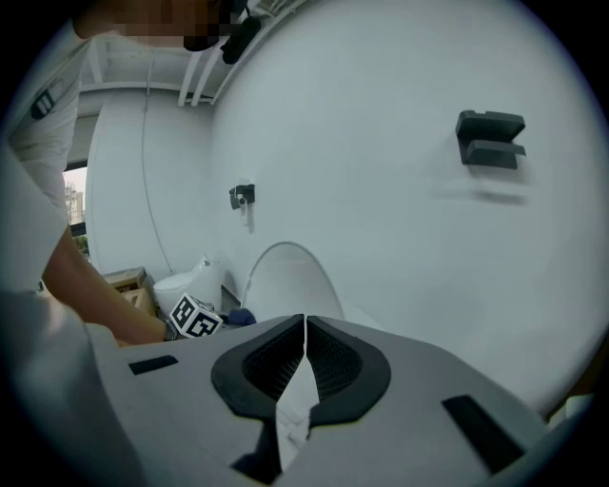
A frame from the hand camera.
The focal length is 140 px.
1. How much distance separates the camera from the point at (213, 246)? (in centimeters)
Roughly 155.2 cm
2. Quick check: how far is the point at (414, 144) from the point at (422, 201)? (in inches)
Roughly 6.4 in
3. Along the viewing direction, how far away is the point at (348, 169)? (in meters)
Roughly 0.436 m
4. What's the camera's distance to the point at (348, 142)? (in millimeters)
Roughly 413 mm
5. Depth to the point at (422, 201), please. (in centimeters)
Roughly 31.5 cm
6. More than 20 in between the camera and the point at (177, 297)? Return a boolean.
True
